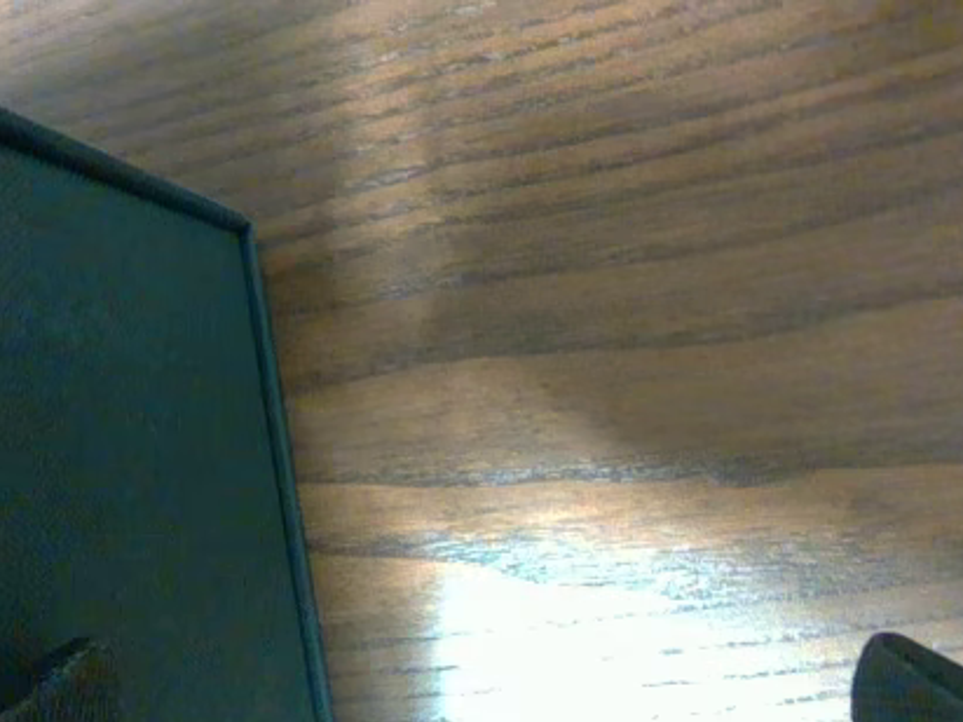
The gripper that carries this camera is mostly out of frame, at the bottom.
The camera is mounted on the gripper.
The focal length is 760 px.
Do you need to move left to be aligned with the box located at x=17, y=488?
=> Yes
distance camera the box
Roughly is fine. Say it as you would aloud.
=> Ninety-four millimetres
